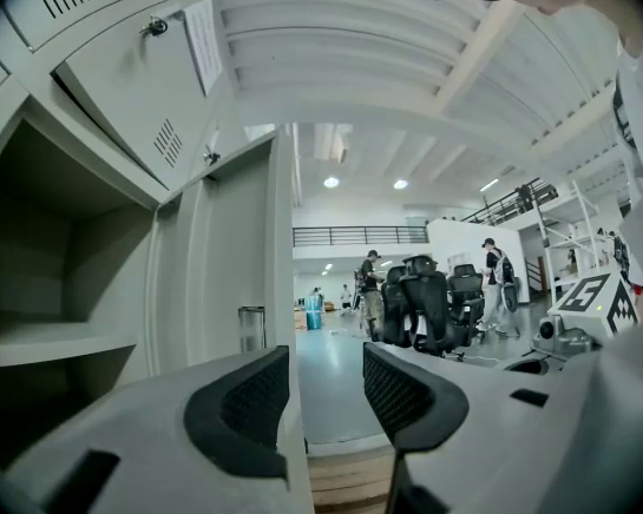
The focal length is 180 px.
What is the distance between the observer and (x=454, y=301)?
6.699 ft

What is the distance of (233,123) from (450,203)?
7332 mm

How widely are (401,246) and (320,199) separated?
133.94 inches

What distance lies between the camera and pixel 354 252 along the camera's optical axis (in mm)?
6099

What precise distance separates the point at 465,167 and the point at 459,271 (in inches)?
174.24

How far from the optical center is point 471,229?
15.801 ft

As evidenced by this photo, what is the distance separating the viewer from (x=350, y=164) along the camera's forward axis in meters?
4.916

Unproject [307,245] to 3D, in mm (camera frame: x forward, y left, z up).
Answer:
(6248, 497, 396)

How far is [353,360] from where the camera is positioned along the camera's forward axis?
2.107 m

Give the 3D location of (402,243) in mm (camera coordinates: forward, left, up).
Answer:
(6036, -2900, 487)

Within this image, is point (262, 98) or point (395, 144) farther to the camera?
point (395, 144)

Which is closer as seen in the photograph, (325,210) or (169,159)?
(169,159)

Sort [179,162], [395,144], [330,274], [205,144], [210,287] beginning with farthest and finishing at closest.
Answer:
[330,274]
[395,144]
[205,144]
[179,162]
[210,287]

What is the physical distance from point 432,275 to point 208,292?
4.861ft

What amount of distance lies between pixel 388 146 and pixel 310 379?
5253mm

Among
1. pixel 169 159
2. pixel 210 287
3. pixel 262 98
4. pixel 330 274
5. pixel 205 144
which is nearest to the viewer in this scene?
pixel 210 287

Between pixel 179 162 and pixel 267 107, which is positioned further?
pixel 267 107

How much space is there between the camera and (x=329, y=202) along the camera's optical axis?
6366mm

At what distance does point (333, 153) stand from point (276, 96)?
12.400 ft

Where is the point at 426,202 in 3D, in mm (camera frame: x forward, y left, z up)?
(5819, -3816, 2005)

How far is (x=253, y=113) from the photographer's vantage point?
1.197 metres

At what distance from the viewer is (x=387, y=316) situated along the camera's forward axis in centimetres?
169.7

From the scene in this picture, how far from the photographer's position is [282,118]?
1270mm
